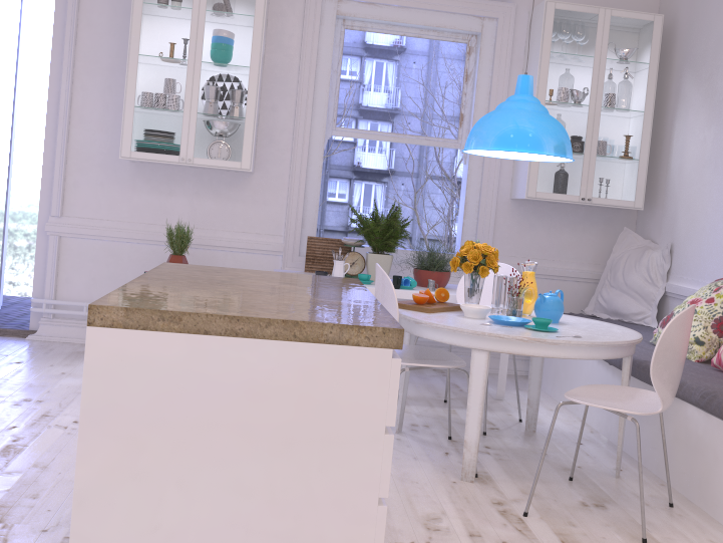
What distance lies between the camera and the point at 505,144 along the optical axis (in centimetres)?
419

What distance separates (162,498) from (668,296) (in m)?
4.53

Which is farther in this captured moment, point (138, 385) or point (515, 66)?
point (515, 66)

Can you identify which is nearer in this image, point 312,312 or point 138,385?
point 138,385

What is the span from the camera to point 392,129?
6.26 metres

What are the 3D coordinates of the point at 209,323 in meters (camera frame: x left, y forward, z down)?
(0.32, 1.86, 0.11)

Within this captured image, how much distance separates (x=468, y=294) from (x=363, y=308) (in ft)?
7.15

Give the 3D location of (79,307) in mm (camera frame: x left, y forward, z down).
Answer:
(1884, 6036, 240)

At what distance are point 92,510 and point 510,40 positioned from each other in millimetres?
5000

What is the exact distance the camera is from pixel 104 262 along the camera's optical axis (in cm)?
603

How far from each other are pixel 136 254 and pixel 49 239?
1.86 ft

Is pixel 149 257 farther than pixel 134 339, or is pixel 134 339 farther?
pixel 149 257

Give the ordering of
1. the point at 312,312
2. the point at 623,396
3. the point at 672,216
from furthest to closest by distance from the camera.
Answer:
the point at 672,216
the point at 623,396
the point at 312,312

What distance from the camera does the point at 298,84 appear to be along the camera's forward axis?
602 cm

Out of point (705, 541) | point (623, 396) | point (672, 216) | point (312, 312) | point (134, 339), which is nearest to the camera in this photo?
point (134, 339)

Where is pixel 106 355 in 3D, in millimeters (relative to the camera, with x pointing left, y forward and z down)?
(521, 1849, 172)

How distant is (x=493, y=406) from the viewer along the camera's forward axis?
16.9ft

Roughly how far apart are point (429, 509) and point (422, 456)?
2.30 feet

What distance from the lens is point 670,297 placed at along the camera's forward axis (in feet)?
18.7

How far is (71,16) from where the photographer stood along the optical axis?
5.85 meters

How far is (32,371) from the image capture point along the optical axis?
16.5ft

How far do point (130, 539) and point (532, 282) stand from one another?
9.16 feet

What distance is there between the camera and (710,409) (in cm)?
355
